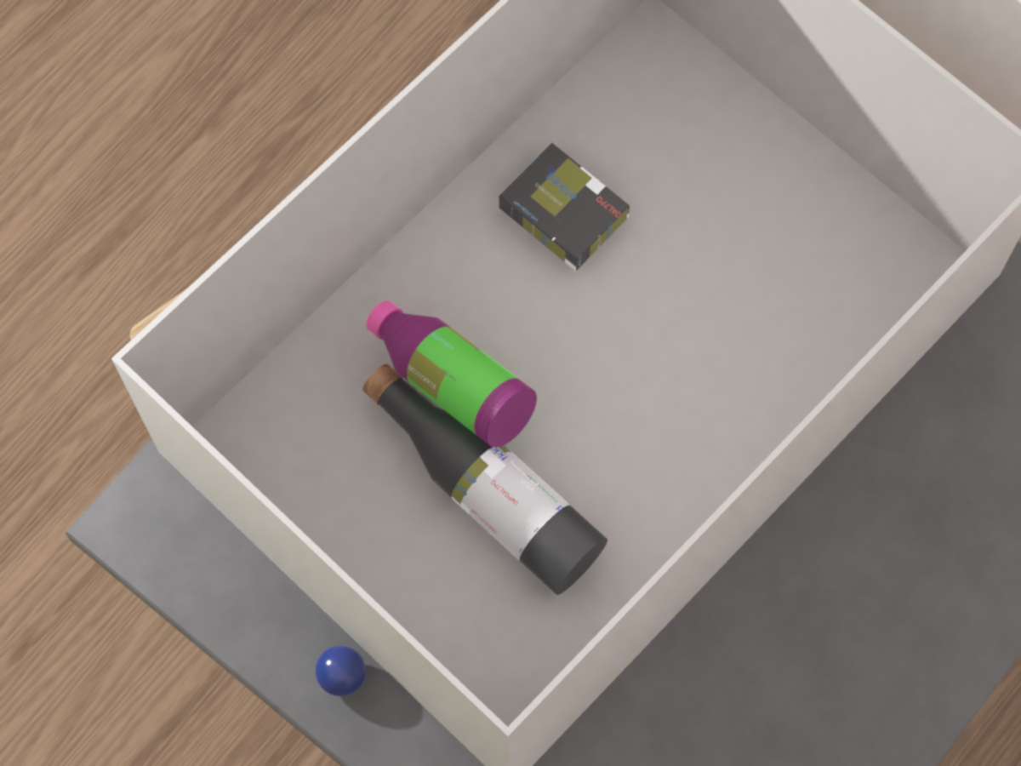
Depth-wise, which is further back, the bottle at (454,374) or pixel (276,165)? pixel (276,165)
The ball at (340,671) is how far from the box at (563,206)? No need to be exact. 0.4 m
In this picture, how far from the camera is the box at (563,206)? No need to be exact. 1.8 m
